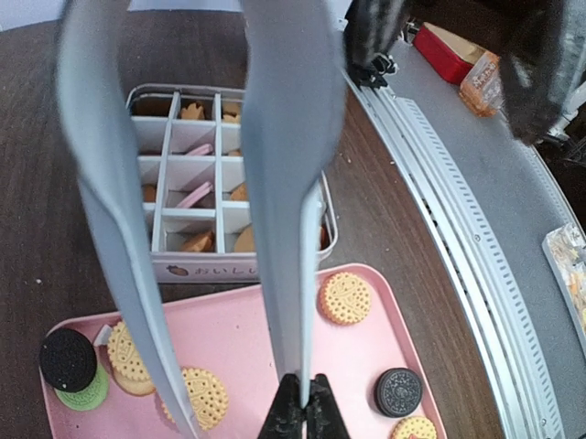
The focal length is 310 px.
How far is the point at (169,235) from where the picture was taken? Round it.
9 inches
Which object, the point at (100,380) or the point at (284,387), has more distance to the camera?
the point at (100,380)
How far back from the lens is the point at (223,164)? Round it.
10 inches
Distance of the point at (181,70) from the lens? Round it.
14 inches
